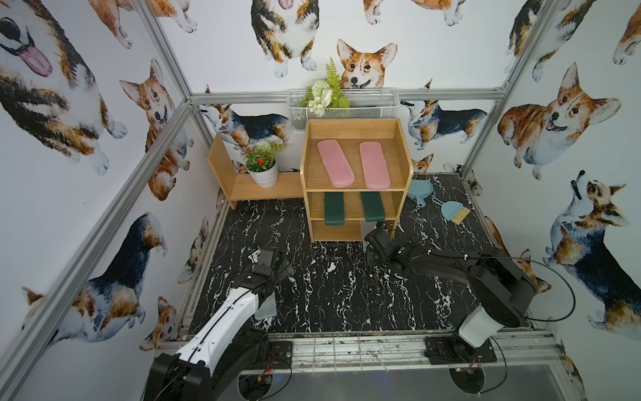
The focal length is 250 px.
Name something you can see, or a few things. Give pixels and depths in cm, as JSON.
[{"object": "red flower plant white pot", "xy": [261, 162], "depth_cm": 99.2}, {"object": "low wooden corner shelf", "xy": [238, 186], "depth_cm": 111.7}, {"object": "aluminium frame rails", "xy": [459, 343], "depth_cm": 66.5}]
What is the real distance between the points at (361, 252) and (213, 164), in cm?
64.5
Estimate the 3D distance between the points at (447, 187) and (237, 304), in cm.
104.0
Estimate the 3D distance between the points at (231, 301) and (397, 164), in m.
0.62
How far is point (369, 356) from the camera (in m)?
0.76
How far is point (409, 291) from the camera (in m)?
0.88
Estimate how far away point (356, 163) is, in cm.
82.7
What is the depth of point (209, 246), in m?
1.04
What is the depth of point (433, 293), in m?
0.88
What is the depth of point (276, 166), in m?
1.05
